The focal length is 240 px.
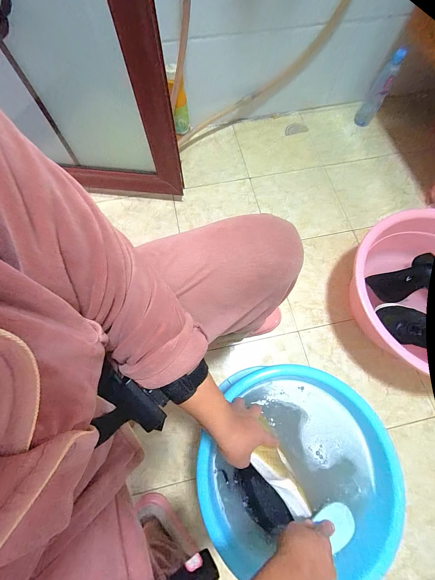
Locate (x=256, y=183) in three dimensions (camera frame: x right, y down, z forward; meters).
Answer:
(0.151, -0.416, 0.921)

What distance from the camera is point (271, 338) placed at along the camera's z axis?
728mm

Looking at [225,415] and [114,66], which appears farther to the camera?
[114,66]

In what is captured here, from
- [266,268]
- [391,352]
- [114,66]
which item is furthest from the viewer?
[391,352]

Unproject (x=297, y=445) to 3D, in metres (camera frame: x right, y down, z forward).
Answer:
(0.156, 0.302, 0.458)

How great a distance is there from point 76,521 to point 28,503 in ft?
0.772

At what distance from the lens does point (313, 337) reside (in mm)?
732

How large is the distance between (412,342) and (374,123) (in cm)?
91.8

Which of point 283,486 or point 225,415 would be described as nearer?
point 225,415

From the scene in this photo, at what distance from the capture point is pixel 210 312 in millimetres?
309

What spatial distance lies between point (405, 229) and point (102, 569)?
93.3cm

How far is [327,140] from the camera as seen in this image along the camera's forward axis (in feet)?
3.180

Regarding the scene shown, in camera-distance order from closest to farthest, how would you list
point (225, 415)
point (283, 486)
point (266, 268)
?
point (266, 268)
point (225, 415)
point (283, 486)

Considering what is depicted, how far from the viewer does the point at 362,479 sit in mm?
442

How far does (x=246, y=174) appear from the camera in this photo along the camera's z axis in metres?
0.938

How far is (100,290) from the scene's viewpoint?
203 mm

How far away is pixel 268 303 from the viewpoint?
320 mm

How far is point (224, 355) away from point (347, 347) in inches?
15.15

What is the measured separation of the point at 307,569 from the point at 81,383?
0.359 metres

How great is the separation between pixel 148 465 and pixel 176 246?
2.030 feet

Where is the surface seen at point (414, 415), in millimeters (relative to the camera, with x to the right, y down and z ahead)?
(555, 356, 665)

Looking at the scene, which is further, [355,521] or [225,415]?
[355,521]

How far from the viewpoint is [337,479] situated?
442 mm
